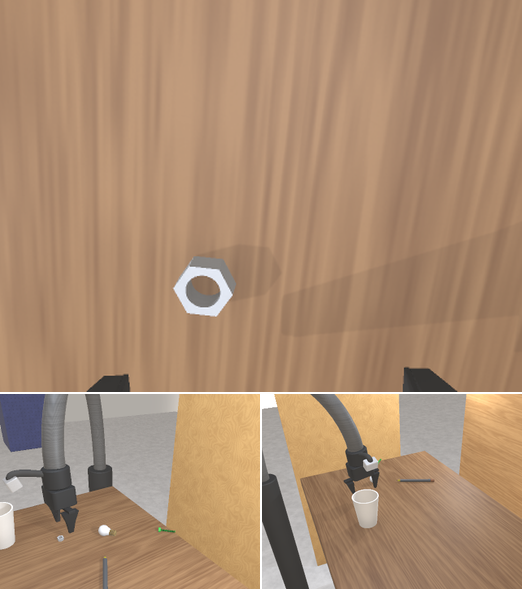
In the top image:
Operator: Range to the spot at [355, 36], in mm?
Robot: ~131 millimeters.
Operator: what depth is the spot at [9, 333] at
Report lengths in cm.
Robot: ~16.2 centimeters.
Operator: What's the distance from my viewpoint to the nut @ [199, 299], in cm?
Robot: ~15.0 centimeters.
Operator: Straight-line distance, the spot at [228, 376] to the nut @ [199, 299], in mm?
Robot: ~26 millimeters.
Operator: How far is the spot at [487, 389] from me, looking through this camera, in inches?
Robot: ~6.0 inches.
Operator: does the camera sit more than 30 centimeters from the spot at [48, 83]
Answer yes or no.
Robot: No.
